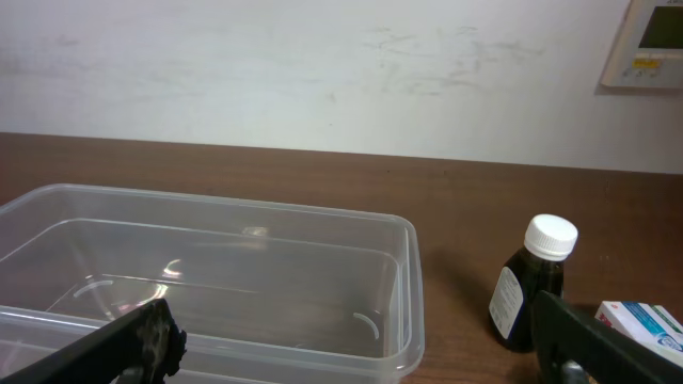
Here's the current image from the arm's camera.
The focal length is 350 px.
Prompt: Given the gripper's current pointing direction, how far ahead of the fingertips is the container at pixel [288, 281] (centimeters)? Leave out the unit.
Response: 17.8

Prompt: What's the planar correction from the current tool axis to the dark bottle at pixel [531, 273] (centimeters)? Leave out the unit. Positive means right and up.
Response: 14.0, -8.7

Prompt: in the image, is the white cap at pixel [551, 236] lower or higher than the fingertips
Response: higher

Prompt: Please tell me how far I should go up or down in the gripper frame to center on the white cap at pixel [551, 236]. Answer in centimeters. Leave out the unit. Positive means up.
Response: -5.3

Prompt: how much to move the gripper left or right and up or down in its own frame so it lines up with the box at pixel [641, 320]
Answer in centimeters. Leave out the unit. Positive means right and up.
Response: 24.3, -13.8

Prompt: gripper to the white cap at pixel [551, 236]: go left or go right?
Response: right

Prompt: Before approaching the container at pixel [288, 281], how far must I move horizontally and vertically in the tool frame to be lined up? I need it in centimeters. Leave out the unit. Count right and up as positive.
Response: -4.6, -13.2

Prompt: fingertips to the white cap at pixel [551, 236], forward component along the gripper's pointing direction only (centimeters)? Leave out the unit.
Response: 12.8

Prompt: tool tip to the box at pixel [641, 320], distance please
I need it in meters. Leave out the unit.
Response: 0.312

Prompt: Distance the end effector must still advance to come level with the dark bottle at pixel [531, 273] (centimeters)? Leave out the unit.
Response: 13.1

